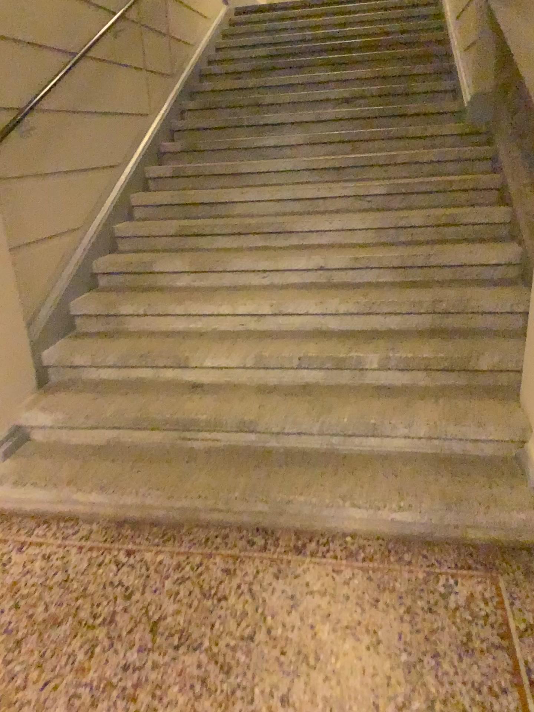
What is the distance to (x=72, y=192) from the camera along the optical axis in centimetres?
326

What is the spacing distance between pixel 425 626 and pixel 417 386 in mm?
1042

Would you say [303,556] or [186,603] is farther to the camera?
[303,556]

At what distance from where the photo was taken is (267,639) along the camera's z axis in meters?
1.74

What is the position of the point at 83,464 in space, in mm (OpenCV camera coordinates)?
(-761, 485, 2461)

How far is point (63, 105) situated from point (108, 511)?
86.4 inches

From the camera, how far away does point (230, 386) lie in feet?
8.68

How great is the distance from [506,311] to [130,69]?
9.80ft

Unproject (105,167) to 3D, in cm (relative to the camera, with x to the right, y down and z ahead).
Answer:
(-99, -112, 365)

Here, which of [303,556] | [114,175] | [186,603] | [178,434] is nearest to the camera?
[186,603]

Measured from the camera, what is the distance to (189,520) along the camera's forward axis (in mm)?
2205

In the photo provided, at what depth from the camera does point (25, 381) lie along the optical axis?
280cm

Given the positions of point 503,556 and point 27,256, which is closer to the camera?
point 503,556

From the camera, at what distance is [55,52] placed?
3.09 m

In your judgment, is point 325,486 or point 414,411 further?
point 414,411

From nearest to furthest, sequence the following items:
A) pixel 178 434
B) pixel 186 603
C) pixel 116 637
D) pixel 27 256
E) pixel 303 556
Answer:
pixel 116 637, pixel 186 603, pixel 303 556, pixel 178 434, pixel 27 256

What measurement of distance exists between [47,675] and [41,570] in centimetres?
48

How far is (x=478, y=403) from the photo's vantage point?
2389 millimetres

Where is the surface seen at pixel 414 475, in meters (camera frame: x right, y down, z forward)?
(0.56, 0.48, 2.21)

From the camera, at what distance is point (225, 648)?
1.72 m

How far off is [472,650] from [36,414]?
6.53ft

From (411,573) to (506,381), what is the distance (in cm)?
96

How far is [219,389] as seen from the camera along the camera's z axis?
8.69 ft
